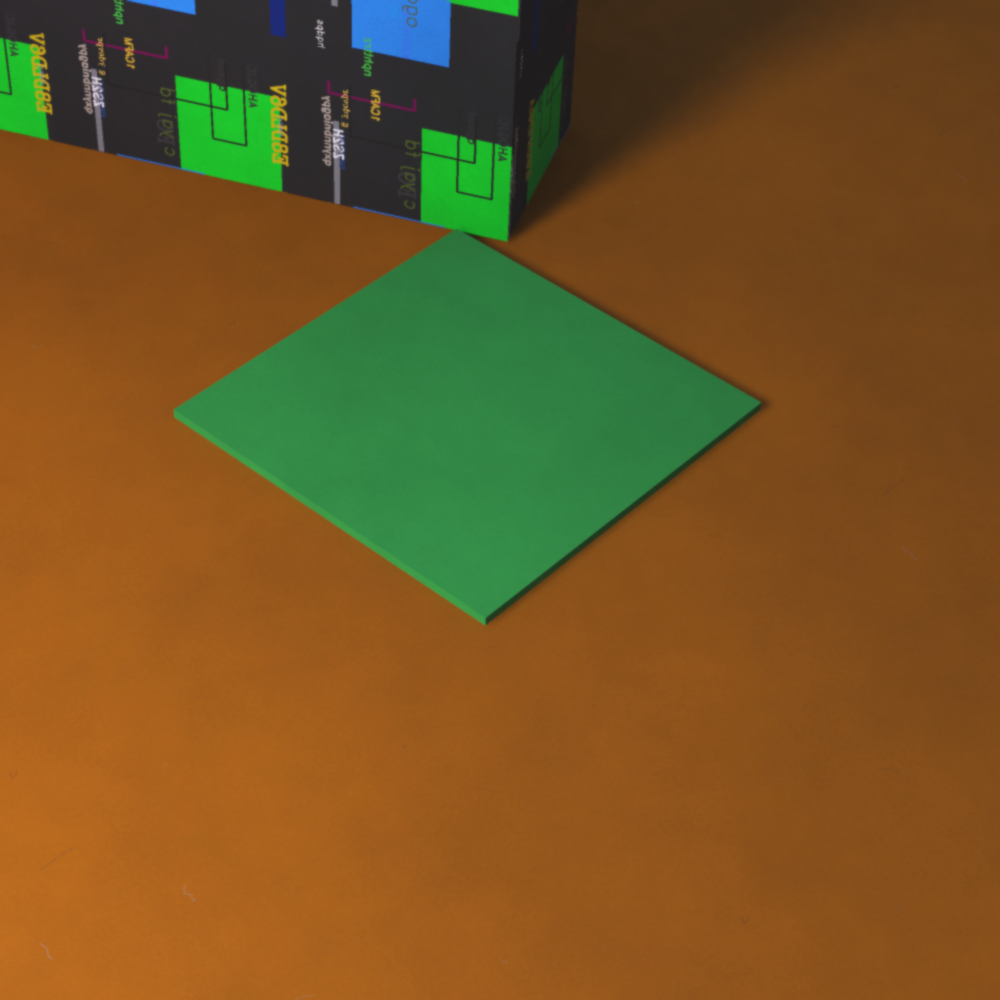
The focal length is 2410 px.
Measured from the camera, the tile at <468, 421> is 61 centimeters away.
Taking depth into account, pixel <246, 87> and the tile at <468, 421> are 12 centimeters apart.
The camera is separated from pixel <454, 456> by 60 centimeters.
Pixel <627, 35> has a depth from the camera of 75 centimeters.
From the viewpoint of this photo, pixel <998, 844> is 52 centimeters away.
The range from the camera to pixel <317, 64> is 65 centimeters.
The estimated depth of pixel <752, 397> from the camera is 62 centimeters.
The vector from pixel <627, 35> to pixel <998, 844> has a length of 32 centimeters.
